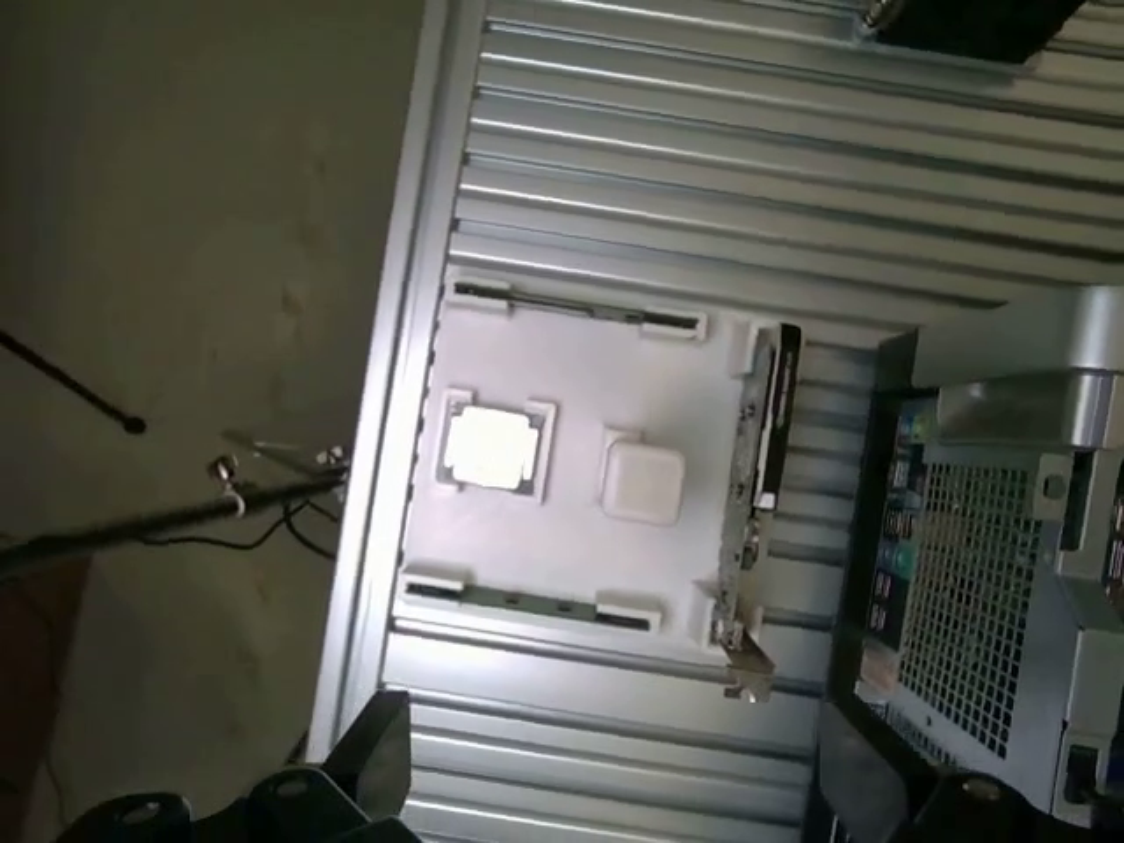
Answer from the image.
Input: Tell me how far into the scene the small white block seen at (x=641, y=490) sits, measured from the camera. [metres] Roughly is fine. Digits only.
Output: 0.26
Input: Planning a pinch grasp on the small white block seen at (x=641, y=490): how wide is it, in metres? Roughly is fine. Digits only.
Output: 0.03
